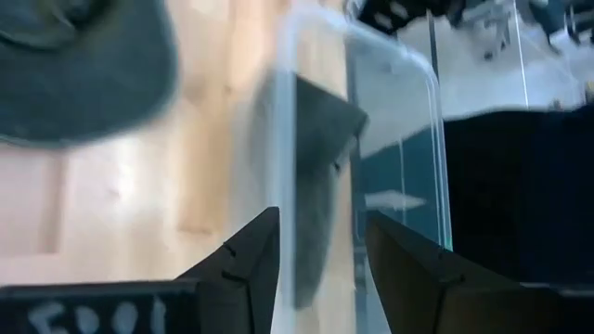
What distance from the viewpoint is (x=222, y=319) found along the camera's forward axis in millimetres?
46

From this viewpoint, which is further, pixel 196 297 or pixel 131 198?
pixel 131 198

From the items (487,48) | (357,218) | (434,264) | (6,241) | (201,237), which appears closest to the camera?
(434,264)

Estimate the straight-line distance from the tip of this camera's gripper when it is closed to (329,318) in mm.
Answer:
310

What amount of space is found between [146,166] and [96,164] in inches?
1.67

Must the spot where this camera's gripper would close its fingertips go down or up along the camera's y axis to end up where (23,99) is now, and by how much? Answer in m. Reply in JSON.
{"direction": "up", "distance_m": 0.076}

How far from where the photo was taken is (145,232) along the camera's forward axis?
0.294 meters

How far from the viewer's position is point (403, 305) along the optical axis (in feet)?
0.252

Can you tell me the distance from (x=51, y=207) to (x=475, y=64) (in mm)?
2062

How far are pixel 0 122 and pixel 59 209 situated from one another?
81 mm

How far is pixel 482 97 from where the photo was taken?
176.8cm

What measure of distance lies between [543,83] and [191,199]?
88.13 inches

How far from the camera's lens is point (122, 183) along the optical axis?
0.292 metres

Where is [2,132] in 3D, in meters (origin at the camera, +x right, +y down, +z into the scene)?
(-0.229, -0.029, 0.230)

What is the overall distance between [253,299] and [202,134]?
0.302 metres

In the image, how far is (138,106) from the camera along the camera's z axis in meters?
0.294

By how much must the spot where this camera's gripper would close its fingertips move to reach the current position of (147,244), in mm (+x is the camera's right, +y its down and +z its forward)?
(-159, 54, 183)

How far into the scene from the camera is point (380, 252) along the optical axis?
90mm

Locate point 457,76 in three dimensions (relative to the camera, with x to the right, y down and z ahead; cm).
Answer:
(93.0, -55.3, 176.2)

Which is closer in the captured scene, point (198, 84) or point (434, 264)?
point (434, 264)

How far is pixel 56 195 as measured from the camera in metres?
0.263

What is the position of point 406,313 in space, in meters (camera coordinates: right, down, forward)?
(0.027, 0.036, 0.075)

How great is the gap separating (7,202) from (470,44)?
2.088 meters

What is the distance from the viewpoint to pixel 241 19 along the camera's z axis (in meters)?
0.388

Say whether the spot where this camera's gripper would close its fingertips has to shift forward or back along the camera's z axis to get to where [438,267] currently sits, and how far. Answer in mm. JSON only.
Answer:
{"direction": "back", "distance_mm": 45}

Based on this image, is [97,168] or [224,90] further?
[224,90]

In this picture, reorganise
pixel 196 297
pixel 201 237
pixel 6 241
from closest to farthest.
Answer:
pixel 196 297
pixel 6 241
pixel 201 237
